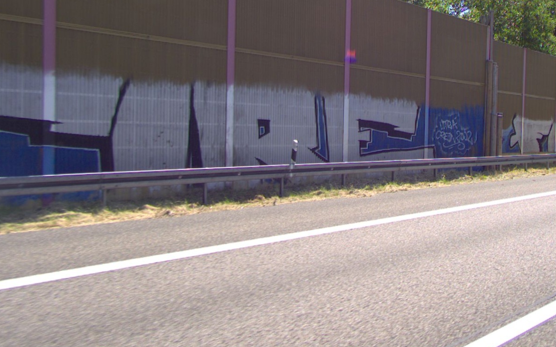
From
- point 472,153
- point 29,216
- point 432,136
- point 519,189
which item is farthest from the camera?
point 472,153

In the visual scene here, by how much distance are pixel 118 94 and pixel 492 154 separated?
14.7m

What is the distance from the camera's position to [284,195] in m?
11.2

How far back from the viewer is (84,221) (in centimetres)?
825

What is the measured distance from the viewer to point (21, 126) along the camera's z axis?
9.75m

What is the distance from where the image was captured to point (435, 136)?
54.8ft

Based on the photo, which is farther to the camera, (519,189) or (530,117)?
(530,117)

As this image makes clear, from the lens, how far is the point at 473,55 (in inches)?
695

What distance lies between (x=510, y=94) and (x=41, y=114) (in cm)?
2069

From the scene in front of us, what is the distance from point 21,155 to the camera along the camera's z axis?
977 cm

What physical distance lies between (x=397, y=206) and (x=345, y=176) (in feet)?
16.7

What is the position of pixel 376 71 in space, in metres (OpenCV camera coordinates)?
(3.24, -3.24, 14.76)

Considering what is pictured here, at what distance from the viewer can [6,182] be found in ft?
26.4

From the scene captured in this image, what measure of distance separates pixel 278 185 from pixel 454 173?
8.28 meters

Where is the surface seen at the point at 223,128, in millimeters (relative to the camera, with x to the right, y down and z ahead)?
(-1354, -1130, 12030)

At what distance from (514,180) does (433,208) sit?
22.8ft

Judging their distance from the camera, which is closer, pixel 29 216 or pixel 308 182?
pixel 29 216

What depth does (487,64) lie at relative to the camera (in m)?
18.2

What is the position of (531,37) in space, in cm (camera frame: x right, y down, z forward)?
(1359, -697, 2283)

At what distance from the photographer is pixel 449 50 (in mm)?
16753

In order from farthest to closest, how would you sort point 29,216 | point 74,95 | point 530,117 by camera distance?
point 530,117 → point 74,95 → point 29,216

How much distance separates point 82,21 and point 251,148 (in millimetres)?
4844

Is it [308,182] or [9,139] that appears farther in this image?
[308,182]
